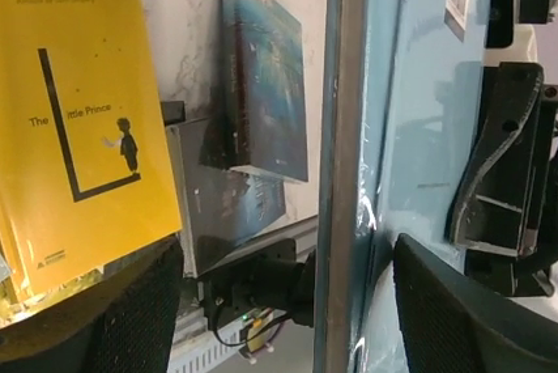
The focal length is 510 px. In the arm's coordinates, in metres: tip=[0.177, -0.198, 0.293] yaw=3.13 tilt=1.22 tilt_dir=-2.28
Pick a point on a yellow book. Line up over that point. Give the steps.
Yellow book: at (47, 117)
Spot straight below the gripper: (283, 248)
Error right in the picture ≈ 0.095 m (measured parallel to the ground, though from here the point appears left of the landing spot)
Error up in the picture ≈ 0.050 m
Picture right, in the arm's axes = (cos(yaw), sin(yaw)) = (cos(3.13), sin(3.13)) = (-1.000, 0.012)
Picture up, in the arm's axes = (-sin(yaw), cos(yaw)) = (-0.012, -1.000)
Move = error right × picture right + error up × picture up = 0.095 × (-1.000, 0.012) + 0.050 × (-0.012, -1.000) = (-0.096, -0.049) m
New position = tip + move = (0.177, -0.198) + (-0.096, -0.049) = (0.081, -0.247) m
Length of the move = √((-0.096)² + (-0.049)²) = 0.108 m
Lined up before moving (within 0.02 m)? 0.108 ≥ 0.02, so no
